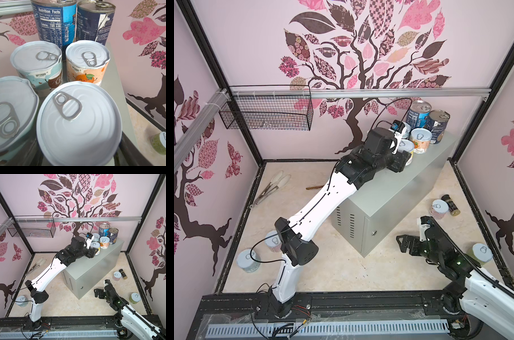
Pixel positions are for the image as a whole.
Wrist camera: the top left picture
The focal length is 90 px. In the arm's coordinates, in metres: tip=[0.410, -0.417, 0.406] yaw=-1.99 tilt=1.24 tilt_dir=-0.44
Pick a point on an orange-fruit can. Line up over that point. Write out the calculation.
Orange-fruit can: at (87, 63)
Going straight down, the gripper lands at: (76, 132)
Gap right in the picture ~ 0.017 m
Gap up in the picture ~ 0.084 m
Picture right, in the arm's axes = (cos(yaw), sin(yaw)) = (cos(-1.99), sin(-1.99)) = (-0.407, -0.913)
Picture up, in the arm's axes = (-sin(yaw), cos(yaw)) = (0.913, -0.407)
Move = gap right * picture right + gap up * picture up = 0.017 * (-0.407, -0.913) + 0.084 * (0.913, -0.407) = (0.070, -0.050) m
New position = tip + move = (0.410, -0.417) + (0.070, -0.050) = (0.480, -0.467) m
Length of the move = sqrt(0.070**2 + (-0.050)**2) = 0.086 m
Already lined up (within 0.02 m)? 0.086 >= 0.02, so no
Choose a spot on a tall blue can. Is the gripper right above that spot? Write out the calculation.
Tall blue can: at (54, 21)
Going straight down, the gripper lands at: (76, 132)
Gap right in the picture ~ -0.039 m
Gap up in the picture ~ 0.151 m
Picture right, in the arm's axes = (cos(yaw), sin(yaw)) = (cos(-1.99), sin(-1.99)) = (-0.407, -0.913)
Picture up, in the arm's axes = (-sin(yaw), cos(yaw)) = (0.913, -0.407)
Move = gap right * picture right + gap up * picture up = -0.039 * (-0.407, -0.913) + 0.151 * (0.913, -0.407) = (0.154, -0.026) m
New position = tip + move = (0.410, -0.417) + (0.154, -0.026) = (0.564, -0.443) m
Length of the move = sqrt(0.154**2 + (-0.026)**2) = 0.156 m
Lined up (within 0.02 m)? 0.156 >= 0.02, so no
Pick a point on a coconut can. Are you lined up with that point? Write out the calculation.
Coconut can: at (36, 67)
Going straight down, the gripper lands at: (76, 132)
Gap right in the picture ~ -0.056 m
Gap up in the picture ~ 0.071 m
Picture right, in the arm's axes = (cos(yaw), sin(yaw)) = (cos(-1.99), sin(-1.99)) = (-0.407, -0.913)
Picture up, in the arm's axes = (-sin(yaw), cos(yaw)) = (0.913, -0.407)
Move = gap right * picture right + gap up * picture up = -0.056 * (-0.407, -0.913) + 0.071 * (0.913, -0.407) = (0.088, 0.022) m
New position = tip + move = (0.410, -0.417) + (0.088, 0.022) = (0.498, -0.395) m
Length of the move = sqrt(0.088**2 + 0.022**2) = 0.091 m
Lined up (within 0.02 m)? 0.091 >= 0.02, so no
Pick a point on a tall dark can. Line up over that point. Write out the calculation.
Tall dark can: at (95, 21)
Going straight down, the gripper lands at: (76, 132)
Gap right in the picture ~ 0.032 m
Gap up in the picture ~ 0.153 m
Picture right, in the arm's axes = (cos(yaw), sin(yaw)) = (cos(-1.99), sin(-1.99)) = (-0.407, -0.913)
Picture up, in the arm's axes = (-sin(yaw), cos(yaw)) = (0.913, -0.407)
Move = gap right * picture right + gap up * picture up = 0.032 * (-0.407, -0.913) + 0.153 * (0.913, -0.407) = (0.127, -0.091) m
New position = tip + move = (0.410, -0.417) + (0.127, -0.091) = (0.537, -0.508) m
Length of the move = sqrt(0.127**2 + (-0.091)**2) = 0.156 m
Already lined up (within 0.02 m)? 0.156 >= 0.02, so no
